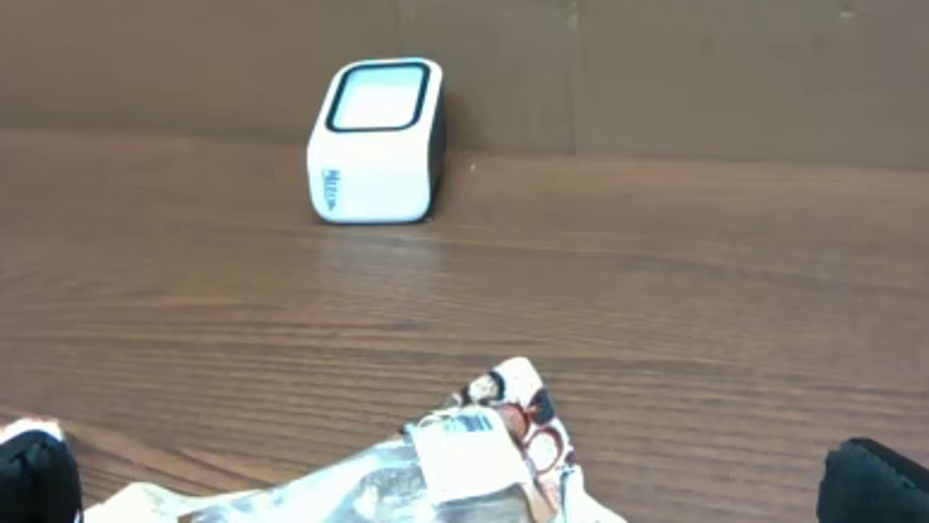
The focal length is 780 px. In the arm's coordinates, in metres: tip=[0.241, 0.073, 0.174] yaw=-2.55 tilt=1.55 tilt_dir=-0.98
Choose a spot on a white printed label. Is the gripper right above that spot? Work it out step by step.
White printed label: pixel (469, 454)
Going straight down, the gripper lands: below the picture
Error right in the picture ≈ -0.010 m
Error up in the picture ≈ 0.162 m
Picture right, in the arm's axes = (cos(yaw), sin(yaw)) = (cos(-2.55), sin(-2.55)) = (-0.830, -0.558)
Picture up, in the arm's axes = (-sin(yaw), cos(yaw)) = (0.558, -0.830)
Move = error right × picture right + error up × picture up = -0.010 × (-0.830, -0.558) + 0.162 × (0.558, -0.830) = (0.099, -0.129) m
Goal = tip + move = (0.241, 0.073) + (0.099, -0.129) = (0.340, -0.056) m
Length of the move = √(0.099² + (-0.129)²) = 0.163 m
Lined up (within 0.02 m)? 0.163 ≥ 0.02, so no
